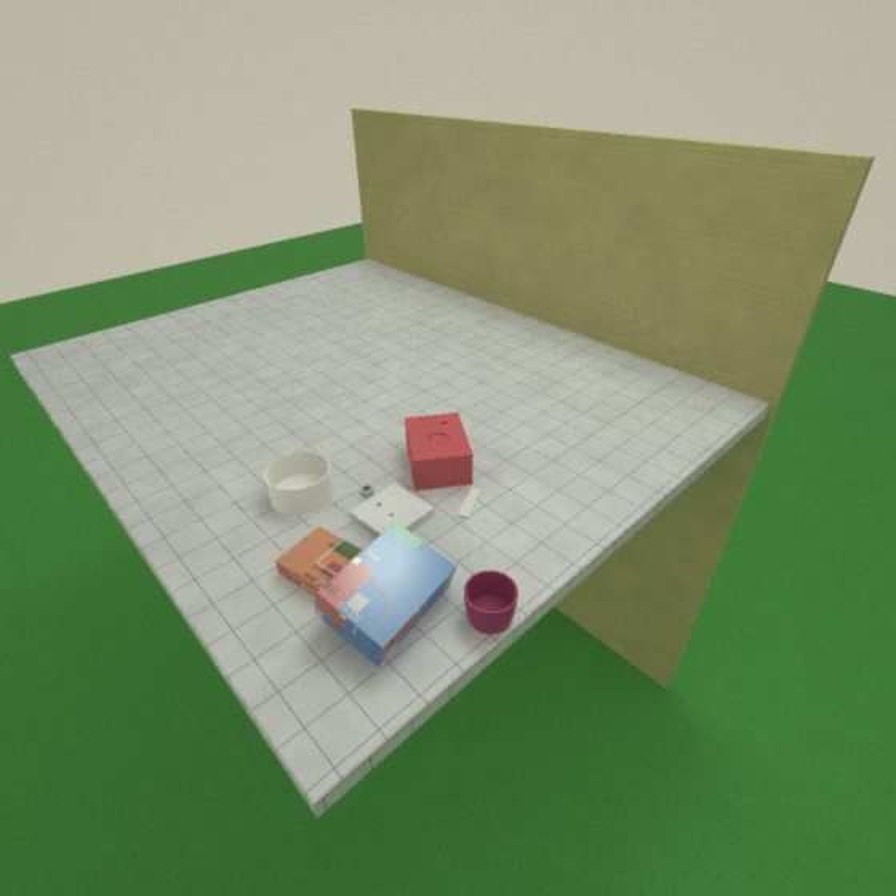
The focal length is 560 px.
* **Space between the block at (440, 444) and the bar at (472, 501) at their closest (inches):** 0.5
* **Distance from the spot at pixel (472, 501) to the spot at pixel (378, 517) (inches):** 5.4
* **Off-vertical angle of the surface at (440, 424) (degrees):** 90
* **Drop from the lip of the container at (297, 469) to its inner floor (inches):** 1.6
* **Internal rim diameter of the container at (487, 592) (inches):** 2.2
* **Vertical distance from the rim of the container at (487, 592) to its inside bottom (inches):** 1.4
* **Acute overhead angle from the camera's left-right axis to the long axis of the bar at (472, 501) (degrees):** 70
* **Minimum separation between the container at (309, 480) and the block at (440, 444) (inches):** 4.6
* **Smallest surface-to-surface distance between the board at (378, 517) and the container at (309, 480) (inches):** 2.0
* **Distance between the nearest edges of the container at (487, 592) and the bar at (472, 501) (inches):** 5.3
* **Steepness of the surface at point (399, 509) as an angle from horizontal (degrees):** 1
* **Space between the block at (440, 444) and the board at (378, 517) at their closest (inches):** 0.8
